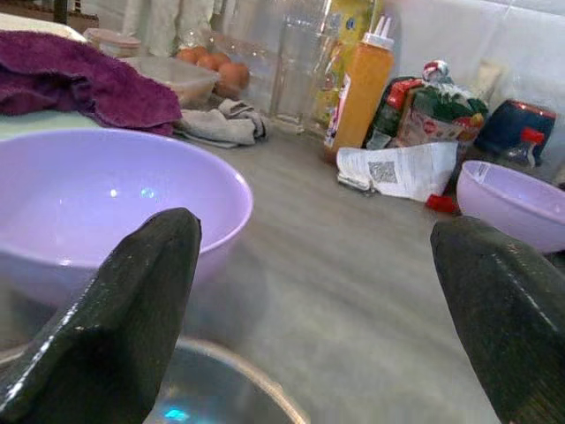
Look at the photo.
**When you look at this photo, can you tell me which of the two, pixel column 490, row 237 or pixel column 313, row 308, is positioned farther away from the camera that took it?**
pixel column 313, row 308

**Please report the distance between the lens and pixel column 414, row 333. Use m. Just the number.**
0.233

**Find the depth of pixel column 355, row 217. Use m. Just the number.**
0.359

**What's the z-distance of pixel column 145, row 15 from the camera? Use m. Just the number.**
0.876

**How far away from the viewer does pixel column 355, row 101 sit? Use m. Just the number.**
0.438

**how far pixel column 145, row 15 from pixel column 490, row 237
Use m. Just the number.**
1.006

